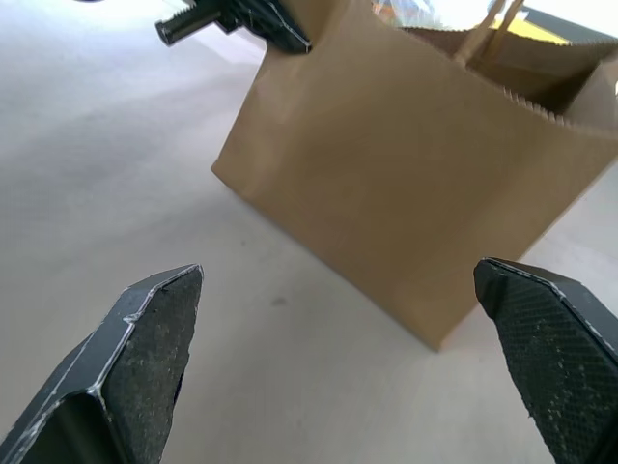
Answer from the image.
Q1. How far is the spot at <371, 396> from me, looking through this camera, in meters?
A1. 0.199 meters

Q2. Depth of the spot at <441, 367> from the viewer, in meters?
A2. 0.215 meters

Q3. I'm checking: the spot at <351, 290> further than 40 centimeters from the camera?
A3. No

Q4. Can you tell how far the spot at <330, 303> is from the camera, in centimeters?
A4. 23.7 centimeters

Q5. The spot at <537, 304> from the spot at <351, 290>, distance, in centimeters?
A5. 17.1 centimeters

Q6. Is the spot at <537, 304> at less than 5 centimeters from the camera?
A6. No

